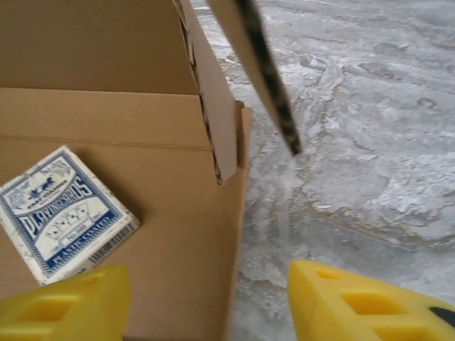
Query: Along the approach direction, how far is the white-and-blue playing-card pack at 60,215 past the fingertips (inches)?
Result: Still 3.9in.
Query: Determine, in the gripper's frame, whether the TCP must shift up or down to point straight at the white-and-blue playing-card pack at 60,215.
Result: It's down in the gripper's frame.
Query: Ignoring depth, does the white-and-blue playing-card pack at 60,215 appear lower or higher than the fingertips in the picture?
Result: The white-and-blue playing-card pack at 60,215 is higher in the picture.
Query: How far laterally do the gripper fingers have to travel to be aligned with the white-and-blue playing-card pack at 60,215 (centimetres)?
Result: Around 9.8cm to the left.
